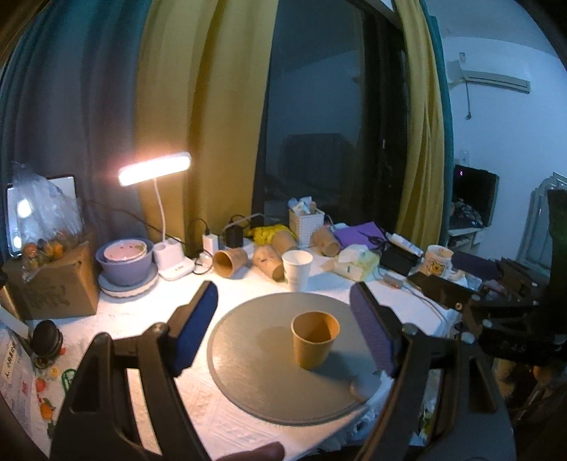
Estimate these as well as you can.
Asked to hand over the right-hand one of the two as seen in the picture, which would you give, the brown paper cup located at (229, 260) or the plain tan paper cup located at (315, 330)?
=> the plain tan paper cup
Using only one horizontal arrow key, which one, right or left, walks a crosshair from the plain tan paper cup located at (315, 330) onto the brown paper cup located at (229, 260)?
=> left
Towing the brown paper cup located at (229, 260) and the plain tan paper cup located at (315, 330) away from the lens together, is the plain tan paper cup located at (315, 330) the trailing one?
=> yes
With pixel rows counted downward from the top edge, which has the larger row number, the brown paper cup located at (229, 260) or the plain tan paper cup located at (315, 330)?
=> the plain tan paper cup
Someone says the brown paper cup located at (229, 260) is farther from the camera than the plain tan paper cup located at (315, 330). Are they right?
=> yes
